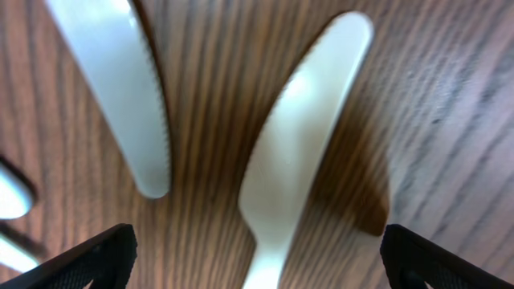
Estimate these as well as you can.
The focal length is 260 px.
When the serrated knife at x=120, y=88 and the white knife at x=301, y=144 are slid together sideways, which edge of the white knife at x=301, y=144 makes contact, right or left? left
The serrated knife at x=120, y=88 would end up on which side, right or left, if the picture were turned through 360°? left
